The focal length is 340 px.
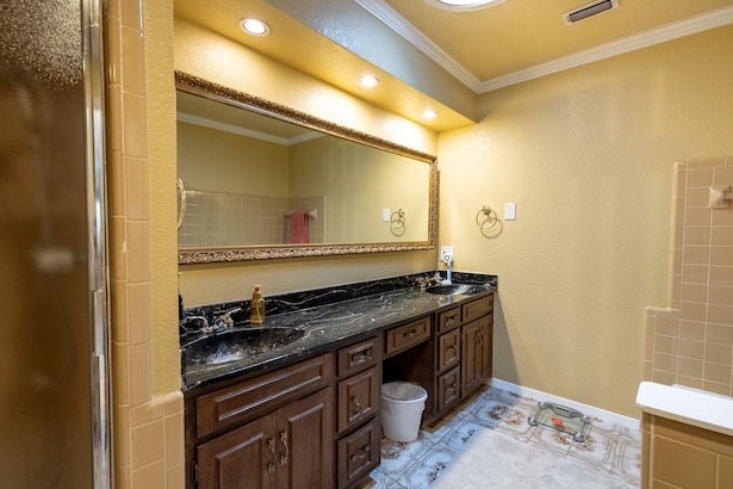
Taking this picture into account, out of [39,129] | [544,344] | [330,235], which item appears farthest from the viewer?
[544,344]

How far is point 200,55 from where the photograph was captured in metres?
1.52

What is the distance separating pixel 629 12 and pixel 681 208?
1.13 m

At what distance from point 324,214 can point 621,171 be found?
1.92 meters

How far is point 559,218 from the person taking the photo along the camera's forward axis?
2.44 metres

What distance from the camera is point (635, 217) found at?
2174 millimetres

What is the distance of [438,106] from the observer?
242 centimetres

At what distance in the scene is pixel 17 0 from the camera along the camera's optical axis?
25.3 inches

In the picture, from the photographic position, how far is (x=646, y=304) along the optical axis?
7.06 feet

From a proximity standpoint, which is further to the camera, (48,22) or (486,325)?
(486,325)

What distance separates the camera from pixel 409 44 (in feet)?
6.79

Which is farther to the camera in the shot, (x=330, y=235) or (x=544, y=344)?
(x=544, y=344)

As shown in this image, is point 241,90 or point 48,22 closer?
point 48,22

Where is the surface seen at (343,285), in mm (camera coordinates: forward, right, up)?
(2222, -147, -267)

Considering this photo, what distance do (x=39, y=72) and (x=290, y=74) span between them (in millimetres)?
1340

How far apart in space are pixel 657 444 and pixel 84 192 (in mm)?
1338

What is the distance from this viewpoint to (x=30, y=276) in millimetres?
664

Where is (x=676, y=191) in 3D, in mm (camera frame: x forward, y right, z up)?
(2029, 1827, 312)

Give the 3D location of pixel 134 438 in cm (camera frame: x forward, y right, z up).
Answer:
(80, -55, -46)

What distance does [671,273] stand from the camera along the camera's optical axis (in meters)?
2.06

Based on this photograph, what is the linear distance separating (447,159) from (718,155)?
5.46 ft

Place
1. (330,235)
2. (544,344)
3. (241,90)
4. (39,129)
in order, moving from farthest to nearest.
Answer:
(544,344)
(330,235)
(241,90)
(39,129)

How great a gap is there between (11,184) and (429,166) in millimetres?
2653
